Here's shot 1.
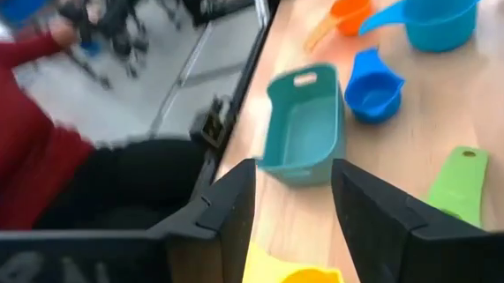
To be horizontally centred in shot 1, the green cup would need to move left.
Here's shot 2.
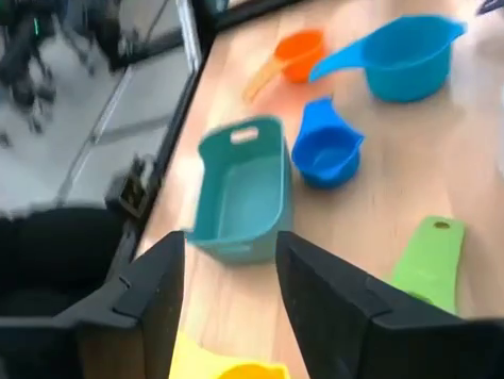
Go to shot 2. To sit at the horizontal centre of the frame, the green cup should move left.
